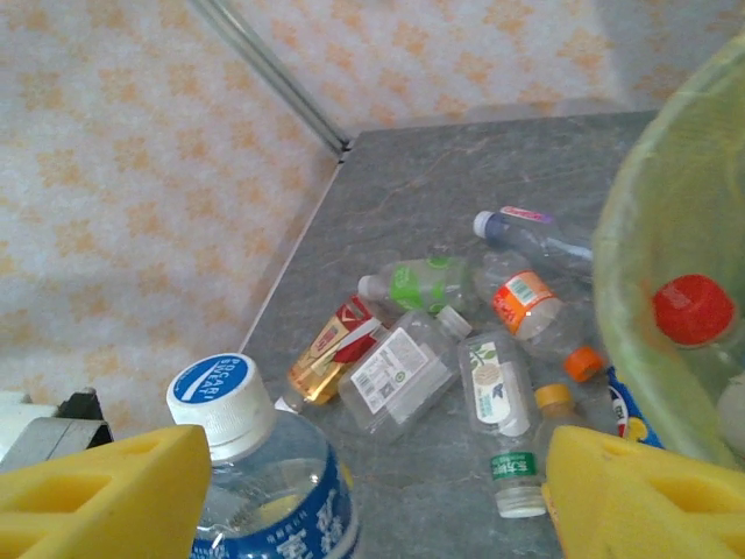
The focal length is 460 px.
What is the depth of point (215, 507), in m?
0.150
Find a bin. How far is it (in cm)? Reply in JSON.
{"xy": [671, 224], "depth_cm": 22.1}
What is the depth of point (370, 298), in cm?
57.1
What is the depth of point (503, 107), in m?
0.638
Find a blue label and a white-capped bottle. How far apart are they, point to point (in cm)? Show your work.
Blue label: at (215, 375), depth ≈ 15.6 cm
White-capped bottle: at (497, 390), depth ≈ 41.7 cm
Gap in the image plane ≈ 18.1 cm
Depth gap = 41.7 - 15.6 = 26.1 cm
Straight-line distance = √(gap in the image plane² + depth gap²) = √(18.1² + 26.1²) = 31.8 cm
